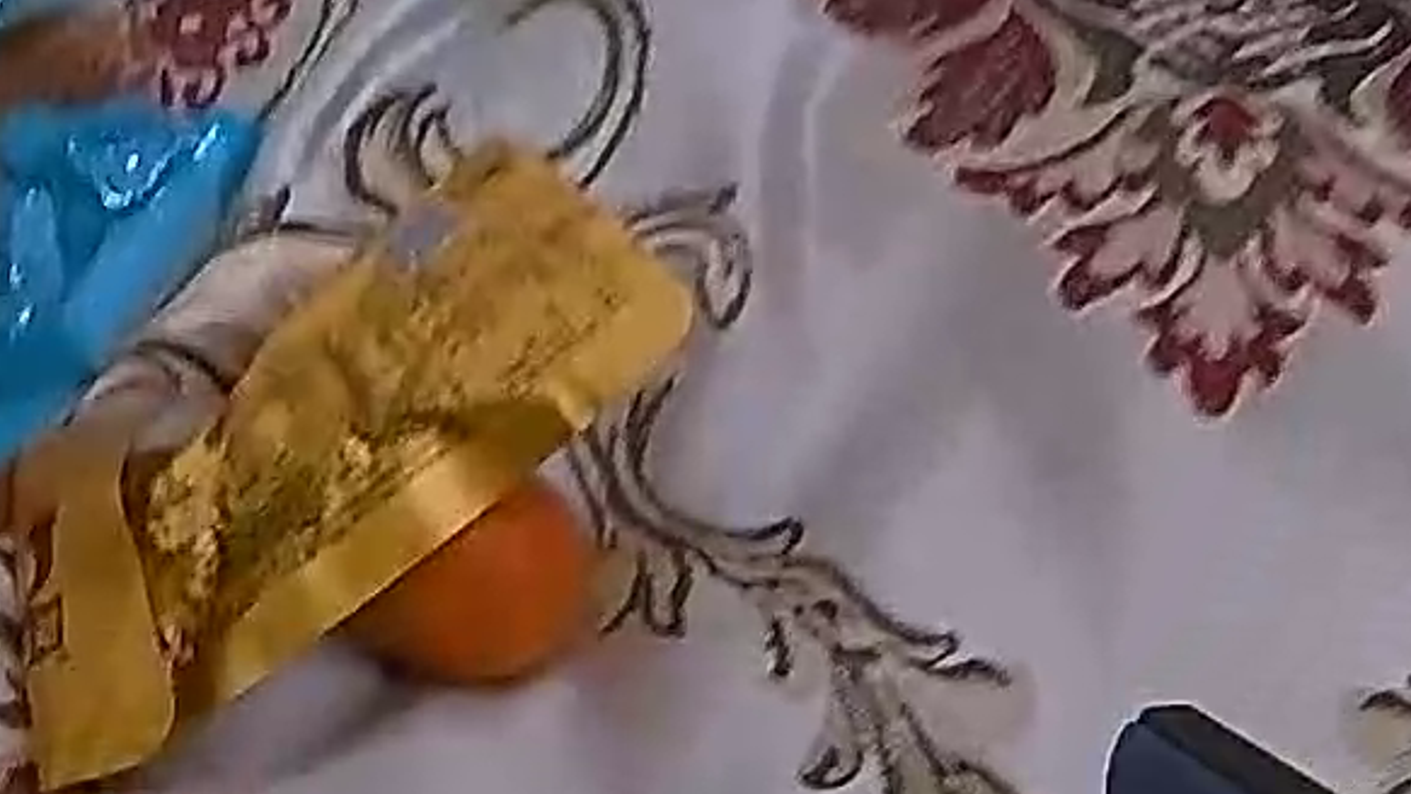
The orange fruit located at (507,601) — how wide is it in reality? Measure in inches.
~0.9in
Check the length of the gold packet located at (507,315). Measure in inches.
~3.9in
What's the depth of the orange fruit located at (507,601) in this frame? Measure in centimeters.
~23.8cm
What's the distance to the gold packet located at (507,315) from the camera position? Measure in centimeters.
~23.7cm
